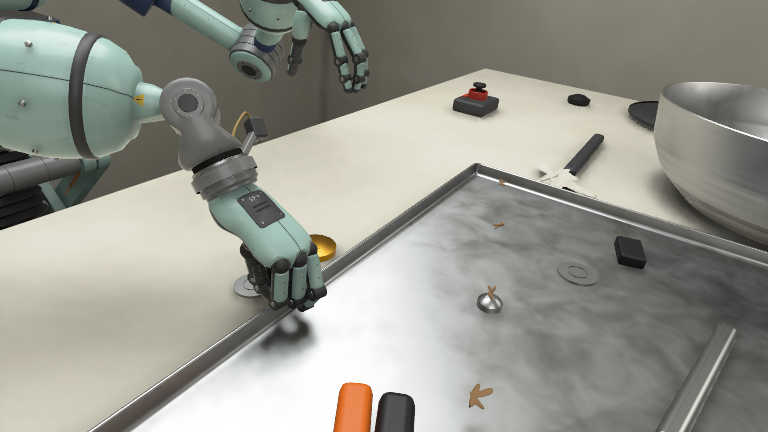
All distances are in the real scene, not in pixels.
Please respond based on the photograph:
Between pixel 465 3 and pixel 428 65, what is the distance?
358mm

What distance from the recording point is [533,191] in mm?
867

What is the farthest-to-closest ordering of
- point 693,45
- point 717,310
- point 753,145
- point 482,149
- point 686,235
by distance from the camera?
point 693,45, point 482,149, point 686,235, point 753,145, point 717,310

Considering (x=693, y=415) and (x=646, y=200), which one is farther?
(x=646, y=200)

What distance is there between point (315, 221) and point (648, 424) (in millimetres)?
479

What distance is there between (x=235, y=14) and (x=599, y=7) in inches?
64.11

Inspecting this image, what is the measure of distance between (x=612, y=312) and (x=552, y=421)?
0.206 metres

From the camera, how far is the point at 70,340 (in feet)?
1.546

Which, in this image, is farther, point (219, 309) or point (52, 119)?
point (219, 309)

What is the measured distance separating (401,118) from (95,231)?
756 mm

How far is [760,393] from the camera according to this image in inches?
19.18

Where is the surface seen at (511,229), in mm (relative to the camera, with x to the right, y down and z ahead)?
(197, 21, 740)

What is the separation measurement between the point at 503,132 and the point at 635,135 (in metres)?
0.378

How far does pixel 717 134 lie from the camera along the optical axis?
730 millimetres

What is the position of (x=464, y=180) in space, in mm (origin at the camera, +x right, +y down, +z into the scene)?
(148, -65, 879)

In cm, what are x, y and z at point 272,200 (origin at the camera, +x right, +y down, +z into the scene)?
(-11.4, -1.6, 49.1)

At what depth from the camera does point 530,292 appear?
0.601 metres

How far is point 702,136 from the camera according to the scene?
29.75 inches

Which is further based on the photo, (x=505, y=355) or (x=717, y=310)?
(x=717, y=310)

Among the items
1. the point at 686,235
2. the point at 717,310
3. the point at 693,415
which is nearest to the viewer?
the point at 693,415

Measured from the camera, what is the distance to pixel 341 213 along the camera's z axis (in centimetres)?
74.6

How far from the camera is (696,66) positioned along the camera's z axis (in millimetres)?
1921

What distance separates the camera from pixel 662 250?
28.60 inches
